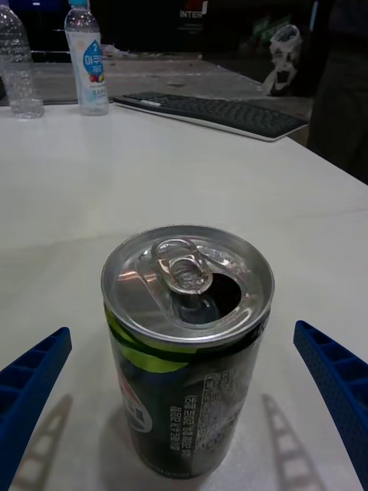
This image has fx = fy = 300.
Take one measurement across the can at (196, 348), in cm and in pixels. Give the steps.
Physical size ≈ 4.7 cm
Edges: (116, 364), (261, 336)
Size in pixels = √((261 − 116)² + (364 − 336)²) = 148 px
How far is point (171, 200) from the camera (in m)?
0.34
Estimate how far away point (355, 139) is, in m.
1.08
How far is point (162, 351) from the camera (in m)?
0.08
